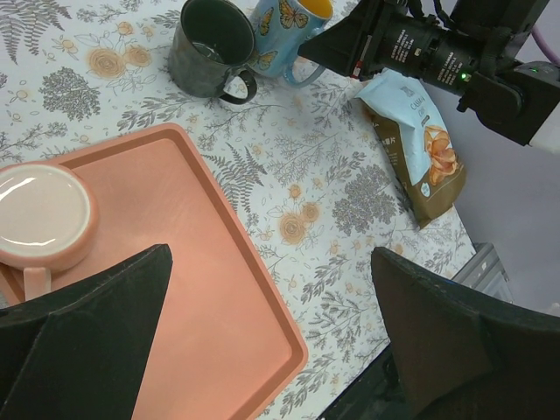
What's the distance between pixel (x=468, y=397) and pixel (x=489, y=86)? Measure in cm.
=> 32.8 centimeters
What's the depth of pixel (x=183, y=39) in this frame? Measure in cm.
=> 37.2 centimeters
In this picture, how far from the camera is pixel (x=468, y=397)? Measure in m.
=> 0.077 meters
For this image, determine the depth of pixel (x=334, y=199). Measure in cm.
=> 53.7 centimeters
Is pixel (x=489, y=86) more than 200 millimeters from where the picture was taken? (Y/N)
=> Y
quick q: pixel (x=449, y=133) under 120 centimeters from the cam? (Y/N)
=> Y
